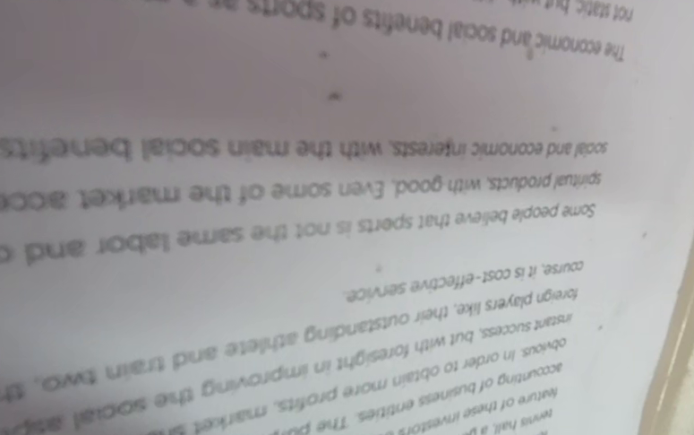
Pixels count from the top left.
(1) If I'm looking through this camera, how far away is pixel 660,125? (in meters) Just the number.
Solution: 0.122
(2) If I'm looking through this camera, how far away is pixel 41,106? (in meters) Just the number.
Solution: 0.085
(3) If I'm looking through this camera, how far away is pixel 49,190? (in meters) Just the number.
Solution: 0.089
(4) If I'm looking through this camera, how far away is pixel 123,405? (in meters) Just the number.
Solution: 0.103
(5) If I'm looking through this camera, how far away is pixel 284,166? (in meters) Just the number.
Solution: 0.097
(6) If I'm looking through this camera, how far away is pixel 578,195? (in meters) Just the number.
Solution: 0.121
